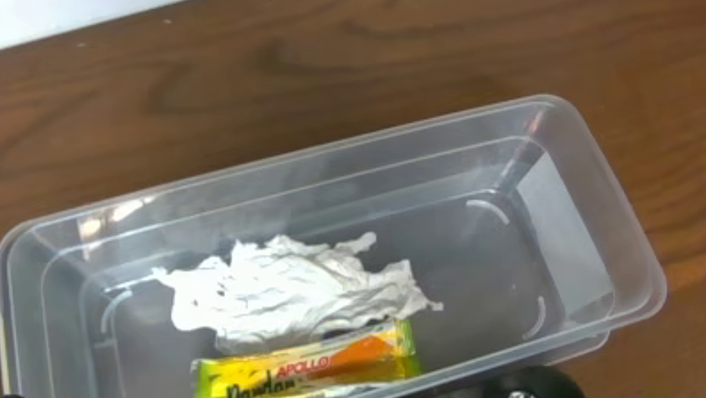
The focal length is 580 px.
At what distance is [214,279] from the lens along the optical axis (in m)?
0.365

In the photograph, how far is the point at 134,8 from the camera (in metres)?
0.476

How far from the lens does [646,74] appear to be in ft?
1.574

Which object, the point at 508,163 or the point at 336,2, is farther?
the point at 336,2

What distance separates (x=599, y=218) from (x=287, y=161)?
172mm

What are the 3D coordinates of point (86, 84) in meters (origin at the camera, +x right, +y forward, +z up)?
(-0.210, 0.447, 0.090)

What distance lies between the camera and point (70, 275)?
12.81 inches

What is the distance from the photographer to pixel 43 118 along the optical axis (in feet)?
1.414

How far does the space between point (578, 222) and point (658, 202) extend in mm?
129

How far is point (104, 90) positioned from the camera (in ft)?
1.461

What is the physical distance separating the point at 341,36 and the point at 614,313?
300 millimetres

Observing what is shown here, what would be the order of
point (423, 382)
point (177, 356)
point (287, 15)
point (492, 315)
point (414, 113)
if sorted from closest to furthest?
point (423, 382) → point (177, 356) → point (492, 315) → point (414, 113) → point (287, 15)

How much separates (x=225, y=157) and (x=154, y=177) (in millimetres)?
54

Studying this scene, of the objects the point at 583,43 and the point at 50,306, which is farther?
the point at 583,43

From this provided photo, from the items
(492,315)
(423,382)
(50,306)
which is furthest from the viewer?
(492,315)

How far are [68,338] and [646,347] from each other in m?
0.358

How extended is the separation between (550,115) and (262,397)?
230mm

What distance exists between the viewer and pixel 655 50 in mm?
491

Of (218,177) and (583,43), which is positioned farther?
(583,43)

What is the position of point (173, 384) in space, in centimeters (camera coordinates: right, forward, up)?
(-11.1, 34.5, -11.5)

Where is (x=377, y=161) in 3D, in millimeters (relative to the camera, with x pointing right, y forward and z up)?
(13, 344, 21)

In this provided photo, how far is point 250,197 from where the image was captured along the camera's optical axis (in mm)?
332

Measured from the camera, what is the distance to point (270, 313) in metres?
0.354
